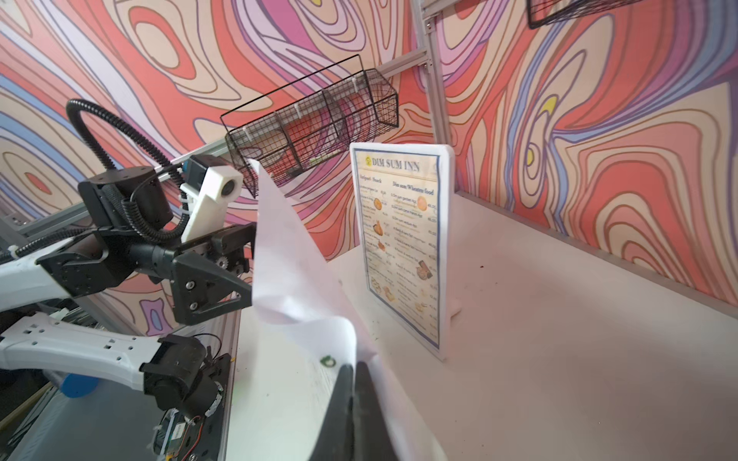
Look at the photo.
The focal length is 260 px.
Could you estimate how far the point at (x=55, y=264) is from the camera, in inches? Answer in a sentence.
In this image, the depth of the point at (x=55, y=264) is roughly 11.5 inches.

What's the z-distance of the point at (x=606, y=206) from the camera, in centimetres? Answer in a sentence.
The point at (x=606, y=206) appears at a camera distance of 46.0 centimetres.

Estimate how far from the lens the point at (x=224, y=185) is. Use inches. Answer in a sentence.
The distance between the lens and the point at (x=224, y=185) is 10.3 inches.

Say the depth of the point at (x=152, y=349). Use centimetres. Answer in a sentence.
The point at (x=152, y=349) lies at roughly 42.4 centimetres from the camera.

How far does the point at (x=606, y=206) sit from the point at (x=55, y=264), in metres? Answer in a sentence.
The distance of the point at (x=55, y=264) from the point at (x=606, y=206) is about 0.810 metres.

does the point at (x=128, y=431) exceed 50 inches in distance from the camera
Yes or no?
No

